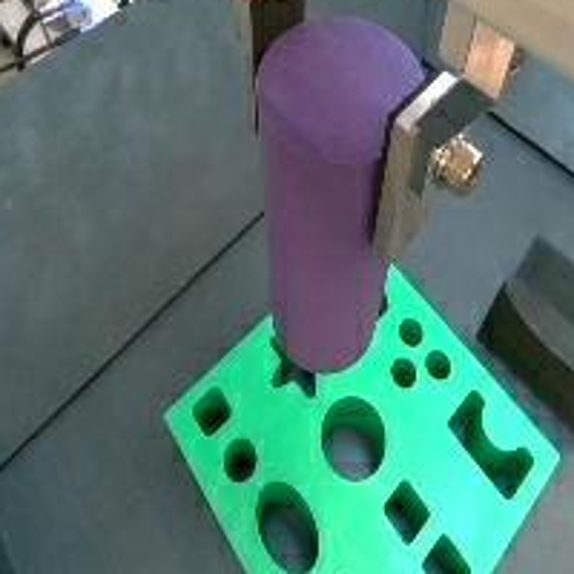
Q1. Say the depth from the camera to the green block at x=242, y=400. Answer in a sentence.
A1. Its depth is about 38.4 centimeters.

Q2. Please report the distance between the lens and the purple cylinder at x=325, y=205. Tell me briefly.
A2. Approximately 12.6 centimeters.

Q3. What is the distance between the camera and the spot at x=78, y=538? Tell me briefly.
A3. 38.8 centimeters.

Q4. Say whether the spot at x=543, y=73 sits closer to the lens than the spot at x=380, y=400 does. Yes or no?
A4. no

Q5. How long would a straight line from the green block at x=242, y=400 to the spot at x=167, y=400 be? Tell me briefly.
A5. ~9.5 centimeters

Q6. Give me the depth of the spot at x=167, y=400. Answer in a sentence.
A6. I'd say 43.9 centimeters.

